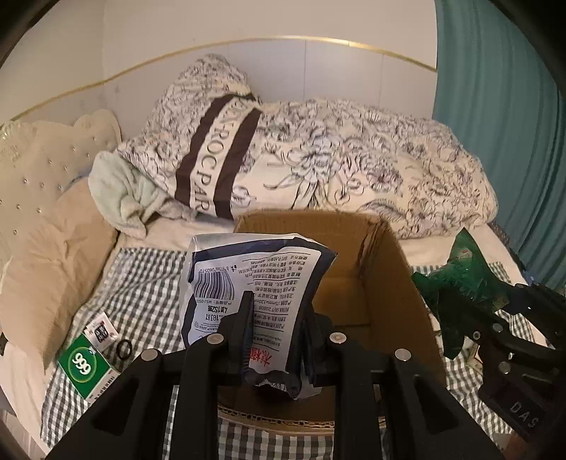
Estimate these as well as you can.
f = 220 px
If I'm looking through this camera, how far away is the checked blanket at [149, 283]? Roughly is fine.
about 15 in
depth of the blue-and-white printed pouch at [255, 290]
Roughly is fine.
about 4 in
Give me the depth of the cardboard box at [396, 269]. Roughly is fine.
about 10 in
I'm wondering how far the blue-and-white printed pouch at [255, 290] is from the spot at pixel [174, 122]. Roughly is fine.
about 25 in
how much further is the spot at pixel [437, 212] than the spot at pixel [372, 321] from the cam
Roughly is fine.
about 5 in
does the camera sit more than 2.2 in from the green packet at [460, 280]
True or false?
true
